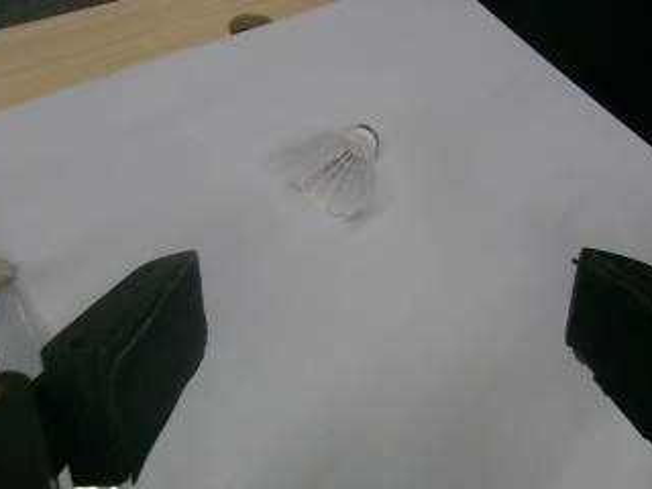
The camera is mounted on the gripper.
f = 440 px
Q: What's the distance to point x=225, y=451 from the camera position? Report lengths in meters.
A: 0.24 m.
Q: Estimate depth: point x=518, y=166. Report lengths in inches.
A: 15 in.
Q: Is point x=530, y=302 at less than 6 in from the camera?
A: Nope.
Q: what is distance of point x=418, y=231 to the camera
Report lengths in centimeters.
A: 34 cm.
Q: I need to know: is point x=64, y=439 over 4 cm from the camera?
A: Yep.
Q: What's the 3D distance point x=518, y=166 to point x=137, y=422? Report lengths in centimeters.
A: 39 cm.
